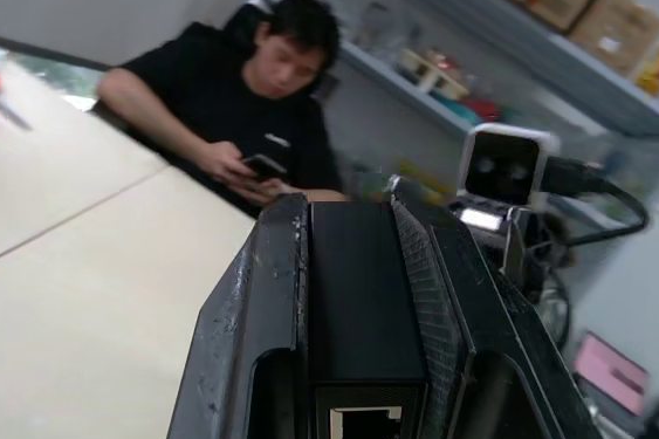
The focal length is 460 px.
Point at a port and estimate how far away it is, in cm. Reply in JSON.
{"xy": [359, 430], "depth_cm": 6.8}
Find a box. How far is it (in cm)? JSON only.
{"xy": [627, 21], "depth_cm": 135.8}
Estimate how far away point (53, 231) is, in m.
0.399
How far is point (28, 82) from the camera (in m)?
0.648
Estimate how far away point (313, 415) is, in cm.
6.6
